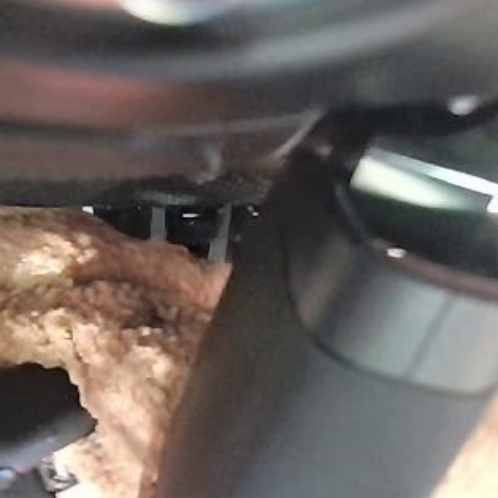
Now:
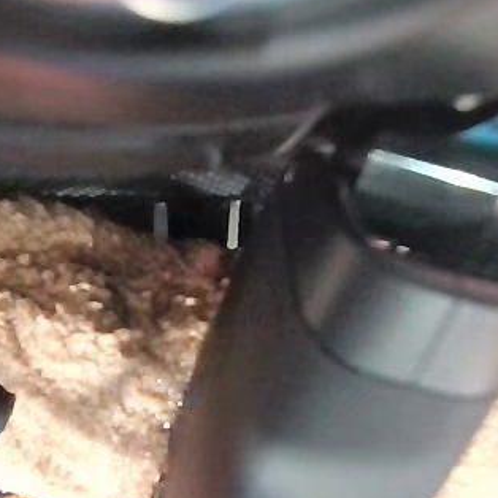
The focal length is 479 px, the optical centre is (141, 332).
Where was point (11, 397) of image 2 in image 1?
[92, 417]
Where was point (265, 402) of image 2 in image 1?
on the gripper
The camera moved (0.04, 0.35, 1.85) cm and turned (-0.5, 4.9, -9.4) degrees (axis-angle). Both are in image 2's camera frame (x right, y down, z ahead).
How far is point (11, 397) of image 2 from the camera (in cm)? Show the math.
Same point in image 1: (92, 417)
Lens distortion: small
With the camera's turn undone = (92, 417) rotated by (0.5, -4.9, 9.4) degrees = (37, 401)
Disparity in x = 37 - 11 = 26 px
Pixels from centre = 37 - 141 = -104 px
Depth = (focal length * move right - pixels from centre * move ahead) / disparity = (479 * 0.04 - (-104) * 1.85) / 26 = (19.16 - (-192.4)) / 26 = 211.56 / 26 = 8.1 cm
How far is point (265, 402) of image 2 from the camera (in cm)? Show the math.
Same point in image 1: it moves with the camera, so can't triangulate
Depth by eye: about 5.9 cm
